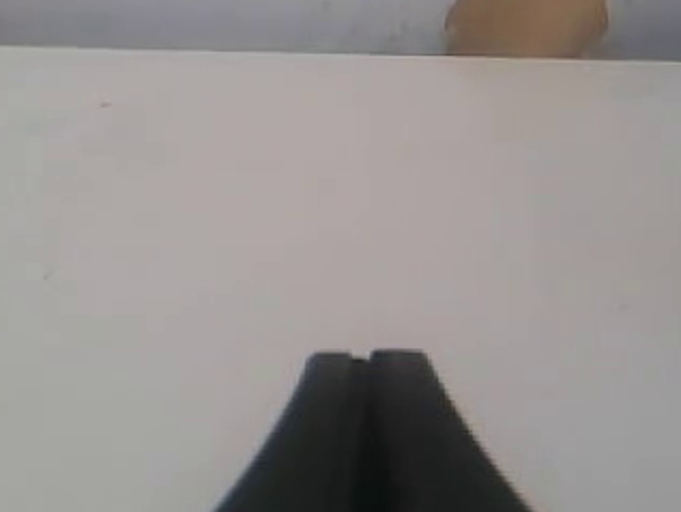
Input: Camera distance of pixel (x=351, y=375)?
A. 11.1 cm B. 22.5 cm
Output: A
Input: How far from the camera would you say pixel (x=439, y=310) is?
A. 71.9 cm B. 30.1 cm C. 46.5 cm D. 111.1 cm
Output: C
Input: Pixel (x=385, y=153): less than 30 cm from camera?
A. No B. Yes
Output: A
Input: farther from camera: pixel (x=65, y=257) than pixel (x=183, y=33)?
A. No B. Yes
Output: A
Input: Pixel (x=127, y=261) and pixel (x=230, y=446): which of them is farther from the lens?
A. pixel (x=127, y=261) B. pixel (x=230, y=446)
Output: A
Input: Give the 3D distance separating pixel (x=439, y=310) and pixel (x=351, y=375).
A. 197.4 cm B. 35.7 cm C. 63.1 cm D. 111.6 cm
Output: B
Input: So how far is pixel (x=183, y=33) from pixel (x=230, y=446)?
A. 13.2 cm B. 81.9 cm C. 44.5 cm D. 24.2 cm
Output: C
Input: How far off is pixel (x=385, y=153) from pixel (x=127, y=261)?
A. 16.9 cm B. 30.1 cm
Output: A
